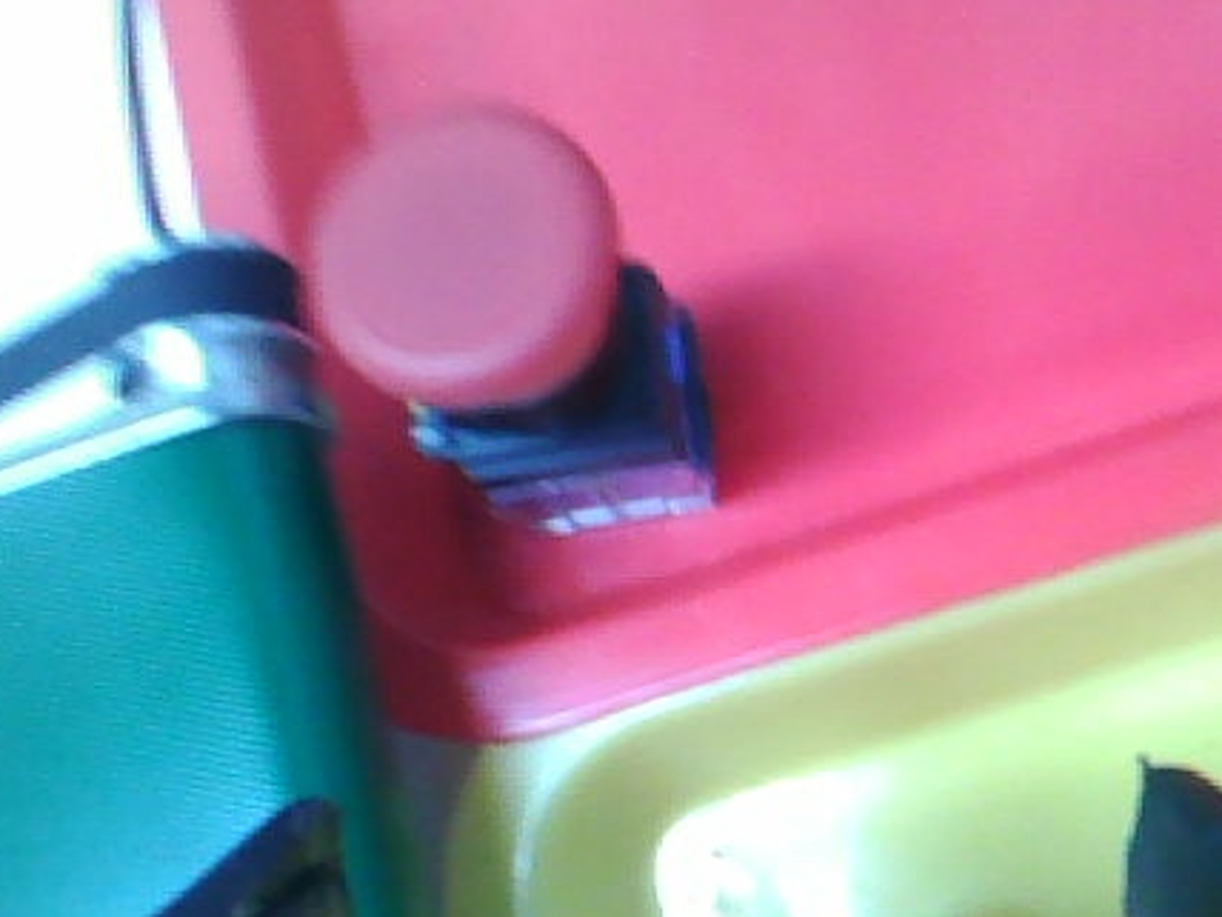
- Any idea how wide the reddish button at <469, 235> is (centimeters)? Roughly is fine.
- 4 centimeters
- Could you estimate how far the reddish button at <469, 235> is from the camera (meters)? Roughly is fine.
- 0.17 meters
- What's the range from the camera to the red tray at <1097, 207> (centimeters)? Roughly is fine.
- 24 centimeters
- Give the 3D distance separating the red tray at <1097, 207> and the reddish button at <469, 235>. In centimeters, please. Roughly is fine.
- 12 centimeters
